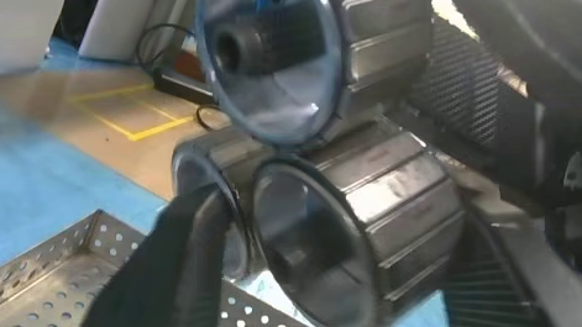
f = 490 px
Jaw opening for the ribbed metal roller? approx. 37 mm
